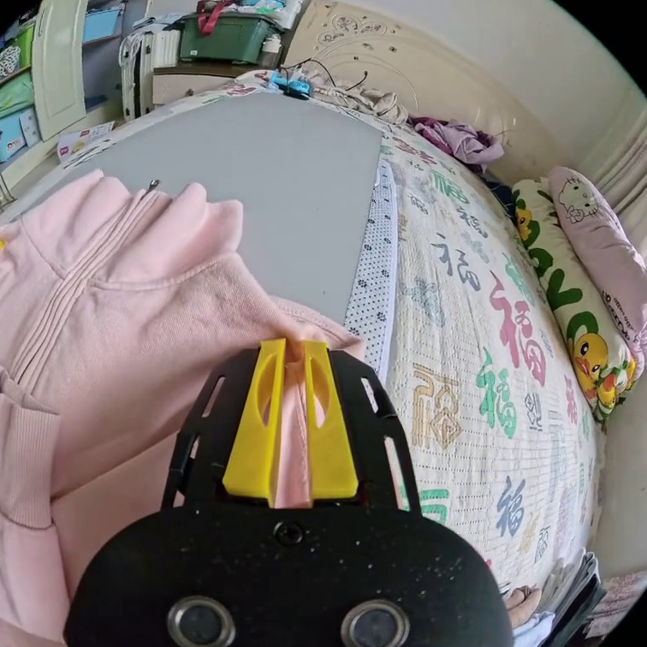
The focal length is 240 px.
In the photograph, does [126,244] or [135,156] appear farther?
[135,156]

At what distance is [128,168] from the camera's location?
0.333 m

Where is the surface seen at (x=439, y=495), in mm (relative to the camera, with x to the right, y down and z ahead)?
(165, 222, 251)

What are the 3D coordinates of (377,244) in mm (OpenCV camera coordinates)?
(104, -149, 439)

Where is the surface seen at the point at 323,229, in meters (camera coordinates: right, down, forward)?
(0.004, -0.162, 0.402)

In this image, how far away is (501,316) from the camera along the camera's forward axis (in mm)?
532

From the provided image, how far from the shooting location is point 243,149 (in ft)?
1.581

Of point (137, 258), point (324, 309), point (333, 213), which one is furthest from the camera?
point (333, 213)

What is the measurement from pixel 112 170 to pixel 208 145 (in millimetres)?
232

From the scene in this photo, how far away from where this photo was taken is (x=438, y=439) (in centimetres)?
29.1

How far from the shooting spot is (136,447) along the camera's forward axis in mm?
156

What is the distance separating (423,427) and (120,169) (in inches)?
28.16

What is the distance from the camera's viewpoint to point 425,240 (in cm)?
53.8

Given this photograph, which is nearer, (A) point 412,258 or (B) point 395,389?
(B) point 395,389

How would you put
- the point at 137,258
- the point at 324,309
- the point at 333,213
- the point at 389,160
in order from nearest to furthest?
1. the point at 137,258
2. the point at 324,309
3. the point at 333,213
4. the point at 389,160

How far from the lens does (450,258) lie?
0.546 metres

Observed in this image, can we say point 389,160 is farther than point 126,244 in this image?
Yes

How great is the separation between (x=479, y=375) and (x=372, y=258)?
0.284 m

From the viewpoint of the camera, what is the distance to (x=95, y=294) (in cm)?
19.2

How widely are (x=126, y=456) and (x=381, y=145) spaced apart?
1.239 meters

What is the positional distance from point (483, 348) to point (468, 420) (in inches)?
6.56

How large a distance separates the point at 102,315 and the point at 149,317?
0.181 feet

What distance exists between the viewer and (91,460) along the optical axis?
0.425 feet
